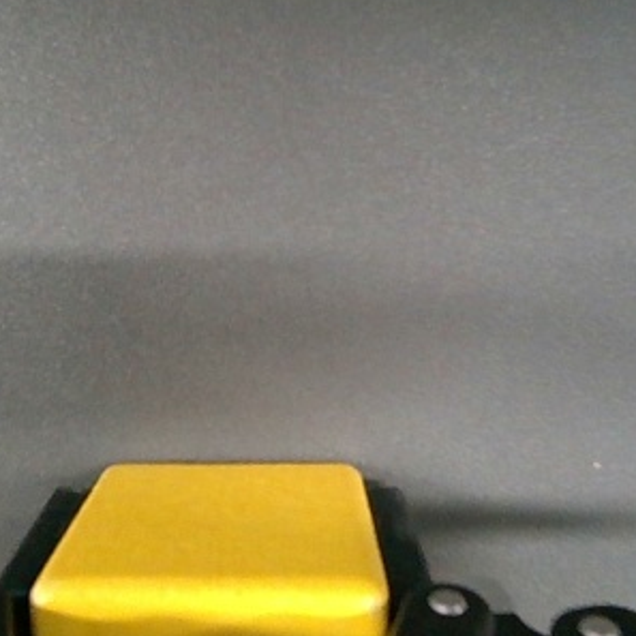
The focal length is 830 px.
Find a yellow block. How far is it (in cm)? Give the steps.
Location: (208, 600)
Edges: (33, 612), (386, 612)
Apparent size = 386 - 33 = 353 px
Physical size ≈ 4.5 cm
Distance = focal length · physical size / apparent size = 830 · 4.5 / 353 = 10.6 cm
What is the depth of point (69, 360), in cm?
15.4
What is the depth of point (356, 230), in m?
0.151
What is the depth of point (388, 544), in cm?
13.6
